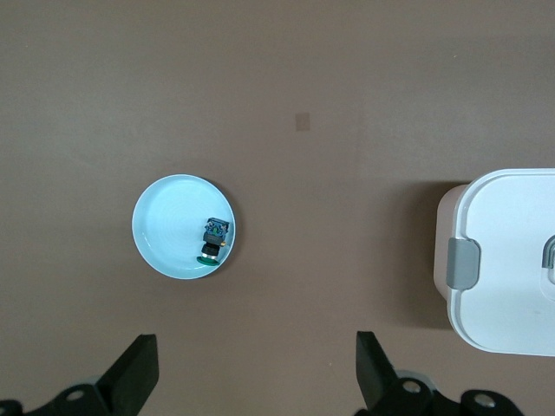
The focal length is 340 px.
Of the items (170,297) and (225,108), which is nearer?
(225,108)

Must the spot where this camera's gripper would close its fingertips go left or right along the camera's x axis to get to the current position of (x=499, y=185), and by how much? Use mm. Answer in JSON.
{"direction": "right", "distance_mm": 277}

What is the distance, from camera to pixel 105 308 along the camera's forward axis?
0.633 meters

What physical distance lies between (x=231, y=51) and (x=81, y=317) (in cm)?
56.6

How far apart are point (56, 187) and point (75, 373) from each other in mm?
365

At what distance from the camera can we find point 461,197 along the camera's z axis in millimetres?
419

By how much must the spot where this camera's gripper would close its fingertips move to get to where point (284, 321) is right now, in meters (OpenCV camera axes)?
(0.017, 0.137, 0.442)

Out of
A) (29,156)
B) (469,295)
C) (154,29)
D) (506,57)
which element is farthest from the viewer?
(29,156)

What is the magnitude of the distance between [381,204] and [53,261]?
61.5cm

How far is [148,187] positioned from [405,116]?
17.79 inches

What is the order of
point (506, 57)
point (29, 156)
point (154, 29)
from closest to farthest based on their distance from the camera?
point (506, 57) → point (154, 29) → point (29, 156)

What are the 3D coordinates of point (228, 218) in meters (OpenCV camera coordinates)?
(-0.091, 0.012, 0.591)

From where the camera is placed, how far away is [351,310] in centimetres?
59.4

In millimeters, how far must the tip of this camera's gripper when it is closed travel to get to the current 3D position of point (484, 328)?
387

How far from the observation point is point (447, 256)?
17.03 inches

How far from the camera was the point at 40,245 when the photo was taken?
63.2 centimetres

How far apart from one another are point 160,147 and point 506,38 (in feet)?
1.960

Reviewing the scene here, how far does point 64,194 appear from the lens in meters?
0.618

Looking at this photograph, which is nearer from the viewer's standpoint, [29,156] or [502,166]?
[502,166]

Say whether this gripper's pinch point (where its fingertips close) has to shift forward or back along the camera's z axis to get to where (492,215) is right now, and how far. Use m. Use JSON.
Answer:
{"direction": "forward", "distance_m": 0.248}

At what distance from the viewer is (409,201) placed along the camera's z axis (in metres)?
0.567

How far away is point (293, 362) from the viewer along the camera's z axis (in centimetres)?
61.2

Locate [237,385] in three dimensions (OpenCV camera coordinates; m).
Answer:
(-0.081, 0.325, 0.626)

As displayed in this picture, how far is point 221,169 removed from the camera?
58.8 centimetres

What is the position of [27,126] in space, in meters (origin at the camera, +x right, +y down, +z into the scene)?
(-0.464, -0.156, 0.610)

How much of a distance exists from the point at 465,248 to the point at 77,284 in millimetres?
660
